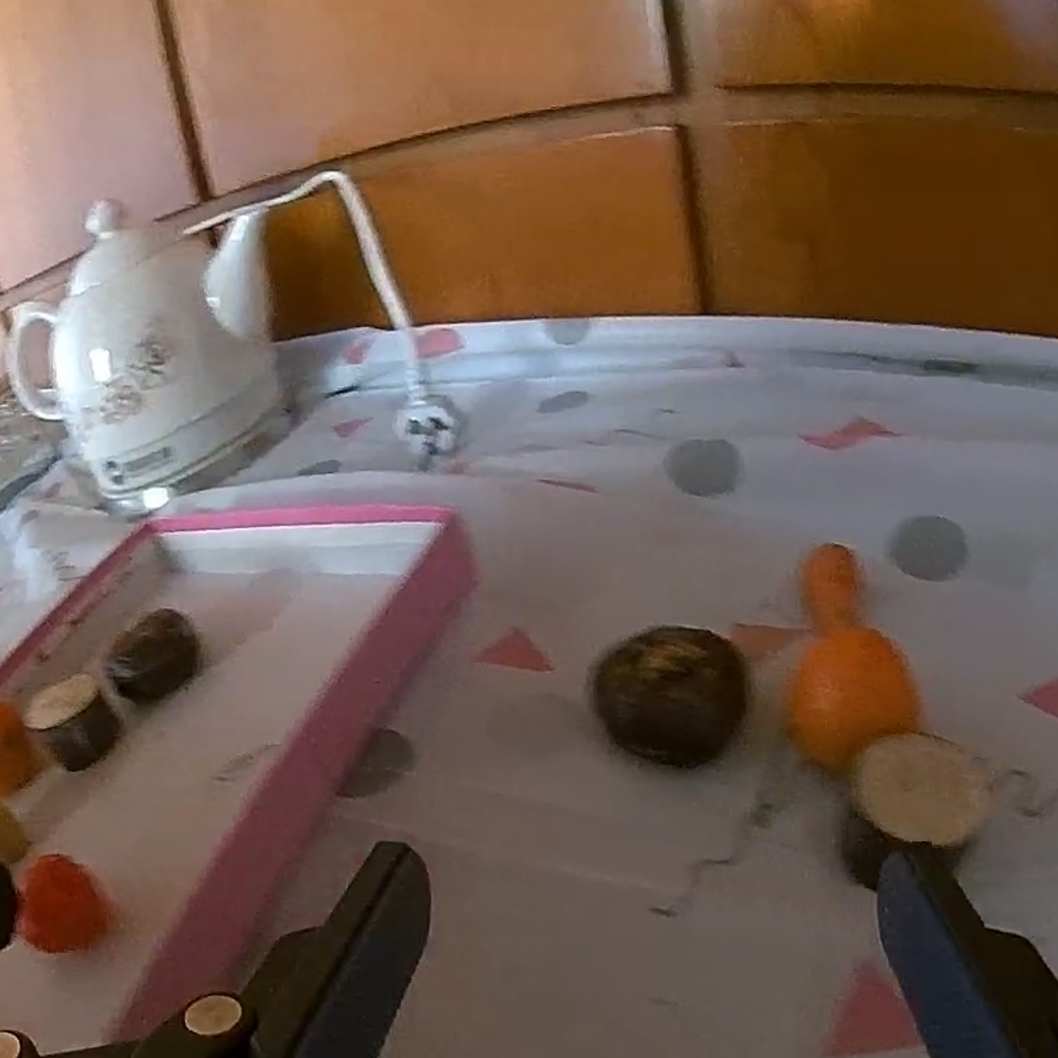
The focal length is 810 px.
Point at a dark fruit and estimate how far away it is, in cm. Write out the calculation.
Location: (670, 697)
Edge pixels: (587, 683), (749, 708)
Size in pixels = √((749 − 587)² + (708 − 683)²) = 164 px
True size ≈ 4.8 cm
Depth = focal length × true size ÷ size in pixels = 810 × 4.8 ÷ 164 = 23.7 cm
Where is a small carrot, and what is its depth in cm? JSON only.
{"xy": [827, 582], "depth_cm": 27.0}
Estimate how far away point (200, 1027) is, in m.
0.069
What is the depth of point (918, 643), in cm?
26.1
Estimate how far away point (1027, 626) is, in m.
0.261
